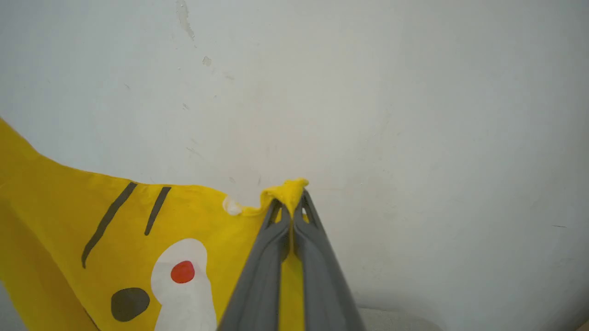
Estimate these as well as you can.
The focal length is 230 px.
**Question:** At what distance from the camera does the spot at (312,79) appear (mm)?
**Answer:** The distance from the camera to the spot at (312,79) comes out to 404 millimetres.

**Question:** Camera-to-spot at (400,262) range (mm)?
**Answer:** The depth at the spot at (400,262) is 565 millimetres.

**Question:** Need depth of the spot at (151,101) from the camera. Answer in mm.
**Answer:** Relative to the camera, the spot at (151,101) sits at a depth of 456 millimetres.

